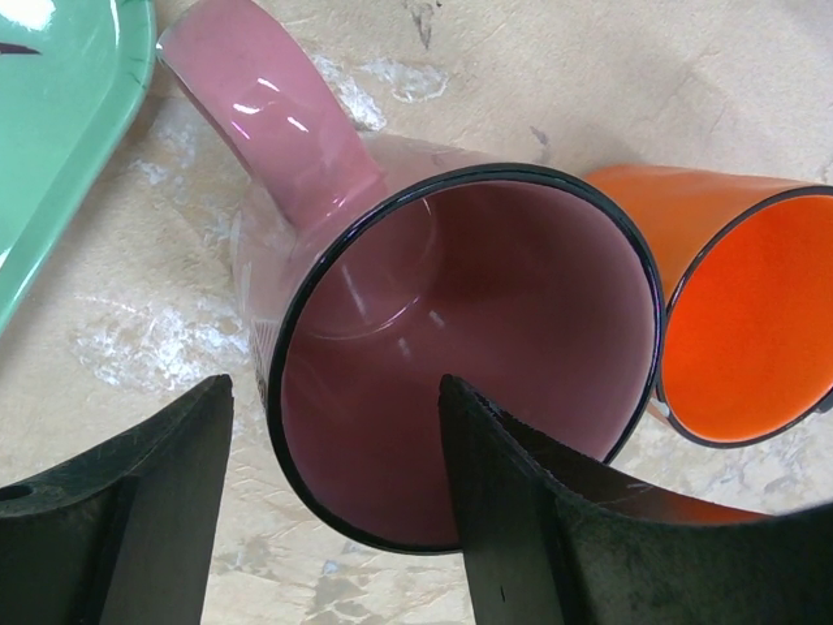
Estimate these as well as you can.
sideways alignment to the orange mug at pixel column 764, row 244 = right by 6 inches
estimated depth of the orange mug at pixel column 764, row 244 = 8 inches
forward reach from fingertips to the pink mug at pixel column 434, row 261 = 3 inches
